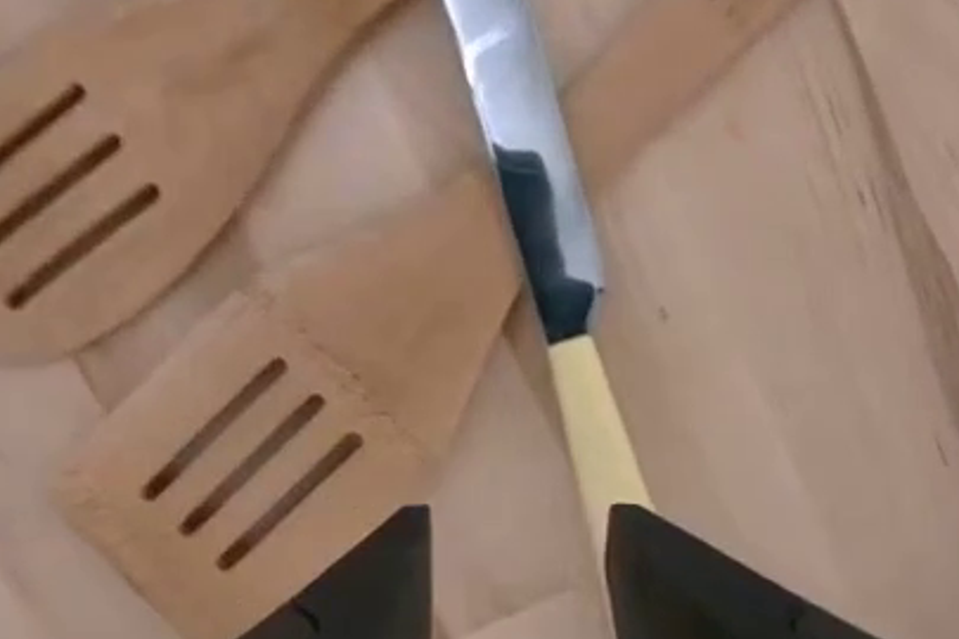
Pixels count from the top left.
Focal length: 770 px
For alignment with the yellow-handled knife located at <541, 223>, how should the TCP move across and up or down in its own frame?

right 0.6 cm, up 3.5 cm

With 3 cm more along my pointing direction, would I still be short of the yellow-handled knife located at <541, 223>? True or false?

true

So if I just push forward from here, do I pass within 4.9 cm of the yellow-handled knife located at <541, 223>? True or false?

true

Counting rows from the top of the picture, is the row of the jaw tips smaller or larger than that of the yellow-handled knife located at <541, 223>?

larger

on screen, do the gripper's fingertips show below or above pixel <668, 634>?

above

